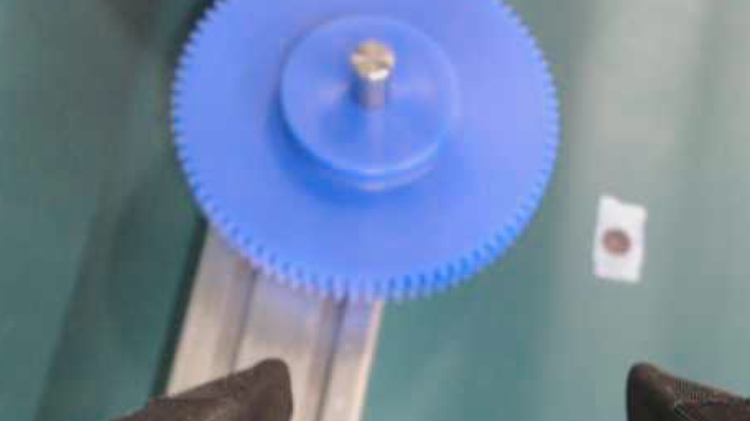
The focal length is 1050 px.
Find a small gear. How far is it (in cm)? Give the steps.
Location: (369, 122)
Endpoints: (173, 129), (558, 129)
Span in the image = 558 − 173 = 385 px
Actual span ≈ 12.1 cm
Distance from the camera = focal length × actual span ÷ span in the image = 1050 × 12.1 ÷ 385 = 33.0 cm
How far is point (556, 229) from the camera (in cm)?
38.5
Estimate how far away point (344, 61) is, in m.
0.324
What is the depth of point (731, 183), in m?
0.400
